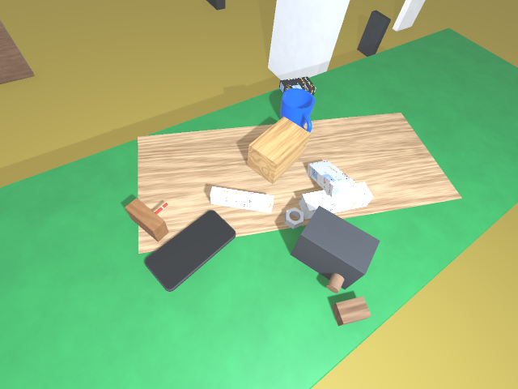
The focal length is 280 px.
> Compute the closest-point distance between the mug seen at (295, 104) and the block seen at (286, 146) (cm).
2.9cm
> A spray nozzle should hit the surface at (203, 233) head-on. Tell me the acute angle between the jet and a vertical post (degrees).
0 degrees
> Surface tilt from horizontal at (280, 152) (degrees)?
0 degrees
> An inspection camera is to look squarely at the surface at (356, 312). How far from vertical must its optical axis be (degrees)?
0 degrees
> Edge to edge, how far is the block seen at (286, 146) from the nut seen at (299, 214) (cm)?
7.2cm
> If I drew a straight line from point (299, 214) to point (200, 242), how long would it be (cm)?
18.6cm
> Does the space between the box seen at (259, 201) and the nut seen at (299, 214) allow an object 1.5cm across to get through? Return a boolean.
True
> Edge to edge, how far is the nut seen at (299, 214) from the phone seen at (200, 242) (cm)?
9.3cm
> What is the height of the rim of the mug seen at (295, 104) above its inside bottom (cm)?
6.2cm
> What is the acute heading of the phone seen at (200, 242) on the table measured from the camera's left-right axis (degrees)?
46 degrees
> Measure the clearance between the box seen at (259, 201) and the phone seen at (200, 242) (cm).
1.6cm
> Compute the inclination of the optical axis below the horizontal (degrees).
56 degrees
